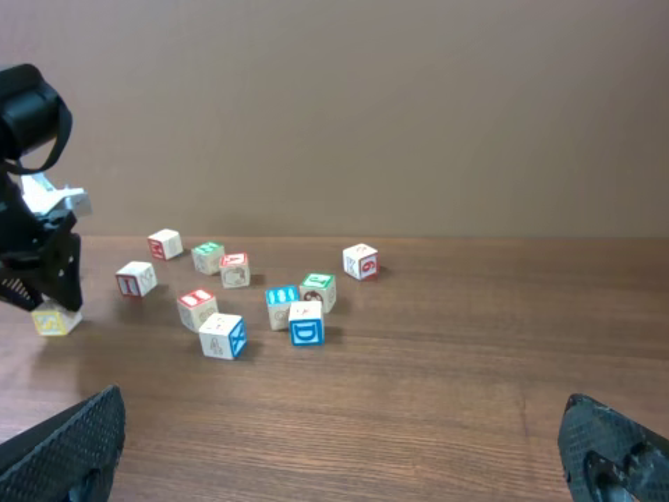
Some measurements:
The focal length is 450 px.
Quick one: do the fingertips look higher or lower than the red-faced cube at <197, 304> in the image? lower
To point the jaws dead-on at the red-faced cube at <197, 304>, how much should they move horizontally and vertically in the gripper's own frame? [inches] left by 5.6 inches / down by 6.3 inches
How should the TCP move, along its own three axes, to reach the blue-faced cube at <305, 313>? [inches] left by 1.4 inches / down by 6.0 inches / forward by 11.0 inches
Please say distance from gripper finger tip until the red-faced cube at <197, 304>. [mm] roughly 371 millimetres
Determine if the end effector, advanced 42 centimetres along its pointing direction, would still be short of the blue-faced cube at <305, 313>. no
